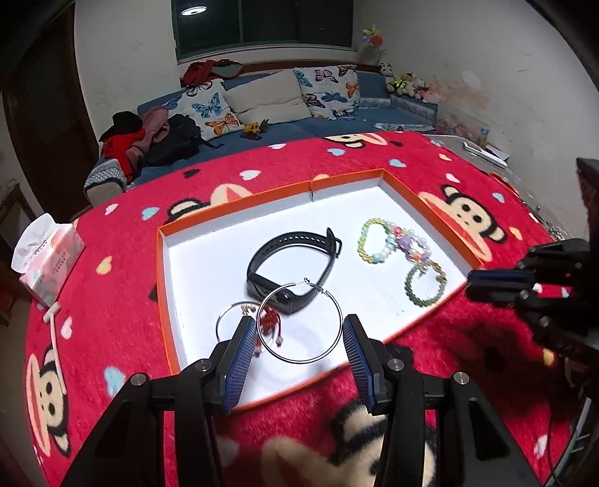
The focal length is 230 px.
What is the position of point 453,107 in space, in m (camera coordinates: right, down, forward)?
(1.344, -1.337, 1.336)

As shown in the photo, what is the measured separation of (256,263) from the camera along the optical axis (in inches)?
8.23

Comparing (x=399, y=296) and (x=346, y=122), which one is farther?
(x=346, y=122)

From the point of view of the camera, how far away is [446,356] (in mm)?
166

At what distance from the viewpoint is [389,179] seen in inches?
11.45

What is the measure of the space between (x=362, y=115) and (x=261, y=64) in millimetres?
1010

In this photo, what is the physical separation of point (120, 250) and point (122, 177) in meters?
0.980

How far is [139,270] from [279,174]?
9.37 inches

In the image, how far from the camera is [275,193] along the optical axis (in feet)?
0.836

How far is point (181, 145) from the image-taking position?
103.6 centimetres

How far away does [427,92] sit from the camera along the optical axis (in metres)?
1.480

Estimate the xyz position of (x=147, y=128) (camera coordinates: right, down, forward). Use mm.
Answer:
(-920, -797, 988)

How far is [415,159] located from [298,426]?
1.532ft

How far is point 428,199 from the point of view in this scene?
1.005ft

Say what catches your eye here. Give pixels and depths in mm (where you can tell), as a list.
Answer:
- red monkey-print blanket [112,300]: 194 mm
- tissue pack [46,259]
- orange-rimmed white tray [239,204]: 244 mm
- black wristband [292,262]: 225 mm
- large silver hoop earring [299,322]
- green bead bracelet [426,281]

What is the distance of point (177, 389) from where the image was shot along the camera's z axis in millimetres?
60

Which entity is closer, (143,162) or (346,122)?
(143,162)
